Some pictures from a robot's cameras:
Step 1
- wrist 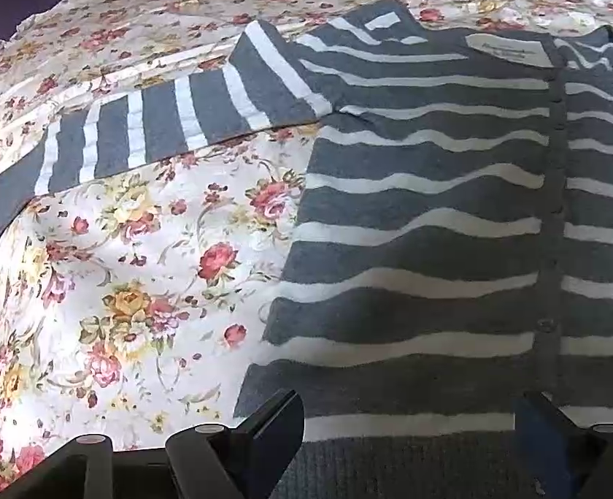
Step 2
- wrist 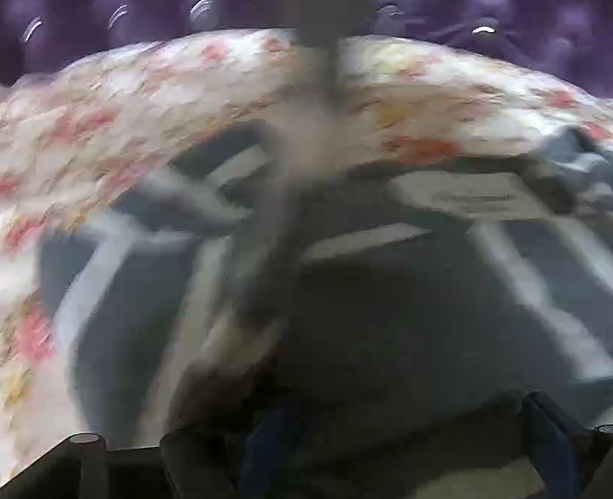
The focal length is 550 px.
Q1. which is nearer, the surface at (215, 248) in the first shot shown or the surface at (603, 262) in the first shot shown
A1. the surface at (603, 262) in the first shot shown

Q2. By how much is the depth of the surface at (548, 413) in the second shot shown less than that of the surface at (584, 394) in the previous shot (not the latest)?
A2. 9.2 centimeters

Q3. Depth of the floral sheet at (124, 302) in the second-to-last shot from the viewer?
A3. about 30.0 centimeters

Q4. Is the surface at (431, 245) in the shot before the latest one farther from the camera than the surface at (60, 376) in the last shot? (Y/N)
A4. Y

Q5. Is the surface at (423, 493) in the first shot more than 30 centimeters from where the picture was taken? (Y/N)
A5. N

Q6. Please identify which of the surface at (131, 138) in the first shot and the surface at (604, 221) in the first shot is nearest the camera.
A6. the surface at (604, 221) in the first shot

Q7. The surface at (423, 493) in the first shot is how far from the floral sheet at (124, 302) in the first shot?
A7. about 19.5 centimeters

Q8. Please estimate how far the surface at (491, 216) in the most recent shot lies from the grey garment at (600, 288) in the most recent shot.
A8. about 7.0 centimeters

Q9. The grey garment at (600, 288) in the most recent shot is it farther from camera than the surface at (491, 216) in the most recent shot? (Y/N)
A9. N

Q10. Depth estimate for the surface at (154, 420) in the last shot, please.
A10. about 13.9 centimeters

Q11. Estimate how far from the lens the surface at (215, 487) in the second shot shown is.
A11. about 8.0 centimeters

